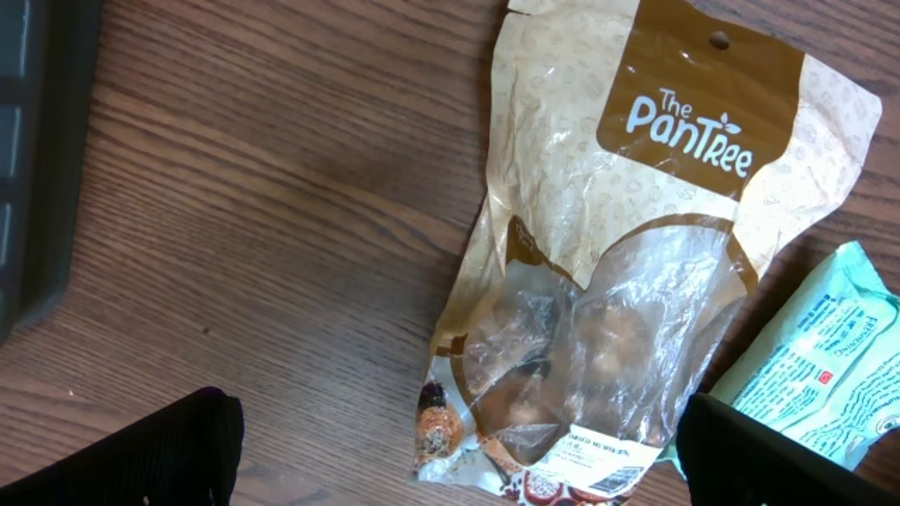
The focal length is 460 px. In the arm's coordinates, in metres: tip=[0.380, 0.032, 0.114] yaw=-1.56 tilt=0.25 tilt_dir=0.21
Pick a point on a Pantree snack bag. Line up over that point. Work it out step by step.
Pantree snack bag: at (682, 134)
Going straight down, the gripper lands at: (462, 274)
Gap right in the image ~ 0.077 m
Gap up in the image ~ 0.061 m
Image right, in the arm's axes = (cos(yaw), sin(yaw)) = (cos(-1.56), sin(-1.56)) = (0.011, -1.000)
Image up, in the arm's axes = (-sin(yaw), cos(yaw)) = (1.000, 0.011)
Move = gap right * image right + gap up * image up = 0.077 * (0.011, -1.000) + 0.061 * (1.000, 0.011) = (0.062, -0.076) m
New position = tip + move = (0.380, 0.032) + (0.062, -0.076) = (0.442, -0.044) m
Length of the move = sqrt(0.062**2 + (-0.076)**2) = 0.098 m
Lined up before moving (within 0.02 m)? 0.098 >= 0.02, so no
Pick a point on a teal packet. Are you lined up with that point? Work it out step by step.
Teal packet: at (810, 381)
Going straight down, the gripper lands at: (462, 274)
Gap right in the image ~ 0.145 m
Gap up in the image ~ -0.037 m
Image right, in the arm's axes = (cos(yaw), sin(yaw)) = (cos(-1.56), sin(-1.56)) = (0.011, -1.000)
Image up, in the arm's axes = (-sin(yaw), cos(yaw)) = (1.000, 0.011)
Move = gap right * image right + gap up * image up = 0.145 * (0.011, -1.000) + (-0.037) * (1.000, 0.011) = (-0.035, -0.145) m
New position = tip + move = (0.380, 0.032) + (-0.035, -0.145) = (0.345, -0.113) m
Length of the move = sqrt((-0.035)**2 + (-0.145)**2) = 0.149 m
Lined up (within 0.02 m)? 0.149 >= 0.02, so no
